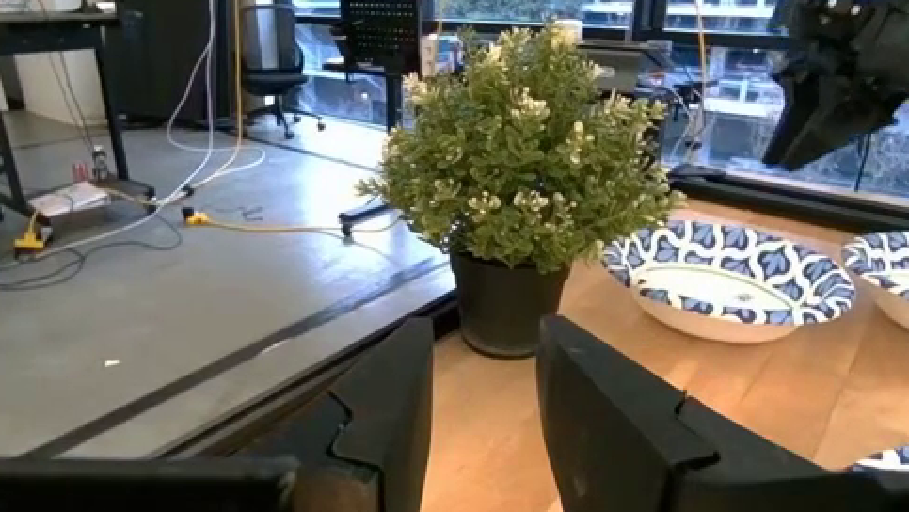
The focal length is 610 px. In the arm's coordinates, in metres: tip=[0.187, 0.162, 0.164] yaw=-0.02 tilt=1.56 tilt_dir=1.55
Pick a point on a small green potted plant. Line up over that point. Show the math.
Small green potted plant: pixel (522, 177)
Spot straight below the gripper: below the picture
Gap right in the picture ≈ 0.037 m
Gap up in the picture ≈ 0.222 m
Picture right, in the arm's axes = (cos(yaw), sin(yaw)) = (cos(-0.02), sin(-0.02)) = (1.000, -0.020)
Picture up, in the arm's axes = (-sin(yaw), cos(yaw)) = (0.020, 1.000)
Move = gap right × picture right + gap up × picture up = 0.037 × (1.000, -0.020) + 0.222 × (0.020, 1.000) = (0.041, 0.221) m
Goal = tip + move = (0.187, 0.162) + (0.041, 0.221) = (0.228, 0.383) m
Length of the move = √(0.041² + 0.221²) = 0.225 m
Lined up to begin with (within 0.02 m)? 0.225 ≥ 0.02, so no
